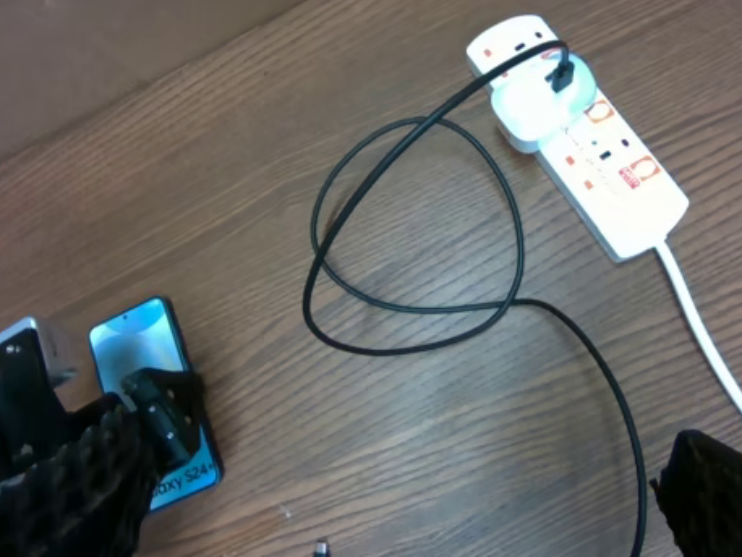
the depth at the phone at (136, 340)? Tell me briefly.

Looks like 16.7 in.

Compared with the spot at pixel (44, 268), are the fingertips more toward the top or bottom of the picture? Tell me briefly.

The fingertips are closer to the bottom edge than the spot at pixel (44, 268).

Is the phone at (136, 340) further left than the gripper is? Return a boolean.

true

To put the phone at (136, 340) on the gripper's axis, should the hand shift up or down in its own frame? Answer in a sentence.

Shift down.

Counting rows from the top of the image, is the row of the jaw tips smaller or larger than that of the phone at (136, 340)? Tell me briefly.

The row number is larger for the jaw tips.

